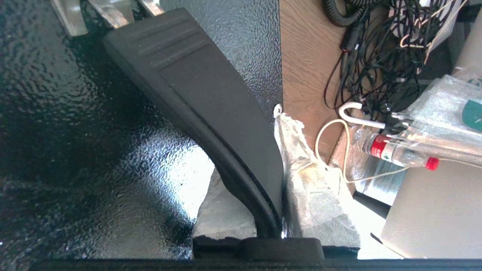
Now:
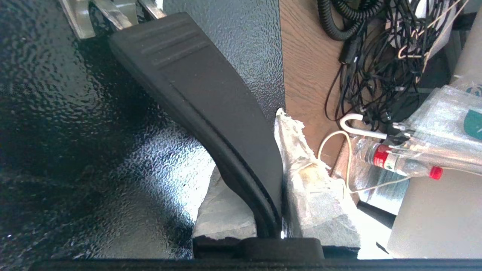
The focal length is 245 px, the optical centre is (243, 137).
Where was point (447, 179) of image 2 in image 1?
[443, 170]
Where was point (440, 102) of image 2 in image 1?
[439, 92]
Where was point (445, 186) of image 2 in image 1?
[441, 176]
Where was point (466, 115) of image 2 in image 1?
[465, 106]
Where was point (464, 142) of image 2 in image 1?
[461, 132]
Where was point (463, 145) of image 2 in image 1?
[460, 136]
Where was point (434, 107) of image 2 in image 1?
[434, 97]
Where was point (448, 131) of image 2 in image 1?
[446, 121]
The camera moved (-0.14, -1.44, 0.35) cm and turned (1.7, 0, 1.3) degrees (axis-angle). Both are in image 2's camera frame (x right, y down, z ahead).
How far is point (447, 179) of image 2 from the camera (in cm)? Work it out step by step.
In image 1: (443, 170)
Lens distortion: small
Without the rotation = (443, 170) rotated by (-1.7, 0, -1.3) degrees = (445, 173)
Disparity in y = 173 - 179 = -6 px, too small to triangulate
Depth: about 56.2 cm
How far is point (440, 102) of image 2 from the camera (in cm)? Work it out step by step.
In image 1: (439, 92)
Lens distortion: small
Without the rotation = (439, 92) rotated by (-1.7, 0, -1.3) degrees = (437, 95)
Disparity in y = 95 - 102 = -7 px, too small to triangulate
Depth: about 46.3 cm
